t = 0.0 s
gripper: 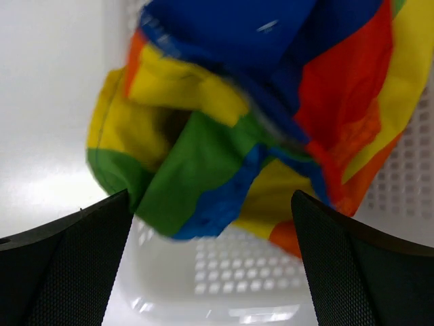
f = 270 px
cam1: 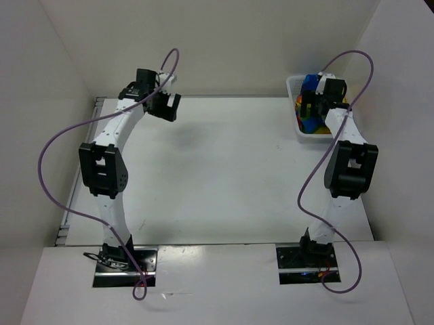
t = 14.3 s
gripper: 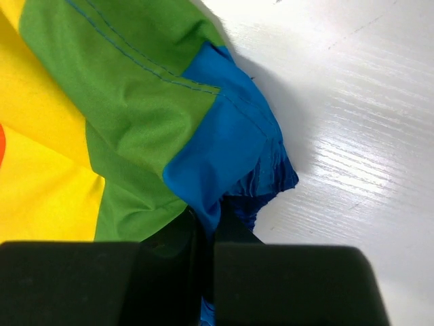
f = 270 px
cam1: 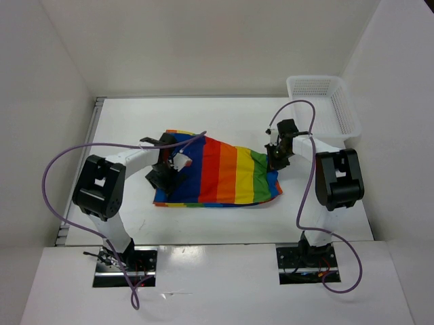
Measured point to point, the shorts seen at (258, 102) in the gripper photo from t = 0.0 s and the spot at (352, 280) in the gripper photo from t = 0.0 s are 10.7 centimeters apart.
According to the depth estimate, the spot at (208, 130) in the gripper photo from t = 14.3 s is 11.7 centimeters from the camera.
